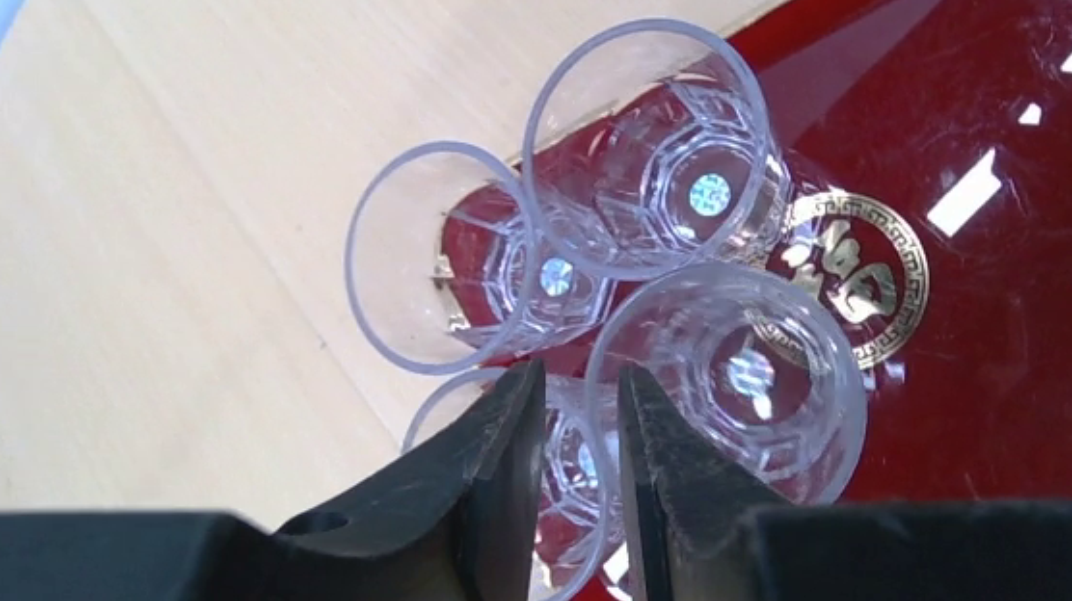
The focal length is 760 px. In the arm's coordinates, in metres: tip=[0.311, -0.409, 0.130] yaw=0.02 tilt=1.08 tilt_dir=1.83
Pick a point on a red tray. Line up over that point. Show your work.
Red tray: pixel (999, 78)
Going straight down, the gripper lands at: (723, 385)
Offset right in the image ≈ 0.086 m
Offset up in the image ≈ 0.085 m
Image right, in the arm's axes = (cos(yaw), sin(yaw)) = (cos(0.02), sin(0.02)) = (1.000, 0.020)
Image up, in the arm's axes = (-sin(yaw), cos(yaw)) = (-0.020, 1.000)
Move = offset right * image right + offset up * image up = 0.086 * (1.000, 0.020) + 0.085 * (-0.020, 1.000) = (0.084, 0.087) m
Goal = tip + move = (0.311, -0.409) + (0.084, 0.087) = (0.395, -0.322) m
Length of the move = sqrt(0.084^2 + 0.087^2) = 0.121 m
Already lined up (within 0.02 m)? 0.121 >= 0.02, so no
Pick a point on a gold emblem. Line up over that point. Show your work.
Gold emblem: pixel (841, 228)
Going straight down, the gripper lands at: (723, 385)
Offset right in the image ≈ 0.040 m
Offset up in the image ≈ 0.047 m
Image right, in the arm's axes = (cos(yaw), sin(yaw)) = (cos(0.02), sin(0.02)) = (1.000, 0.020)
Image up, in the arm's axes = (-sin(yaw), cos(yaw)) = (-0.020, 1.000)
Move = offset right * image right + offset up * image up = 0.040 * (1.000, 0.020) + 0.047 * (-0.020, 1.000) = (0.039, 0.048) m
Goal = tip + move = (0.311, -0.409) + (0.039, 0.048) = (0.350, -0.361) m
Length of the move = sqrt(0.039^2 + 0.048^2) = 0.062 m
Already lined up (within 0.02 m)? 0.062 >= 0.02, so no
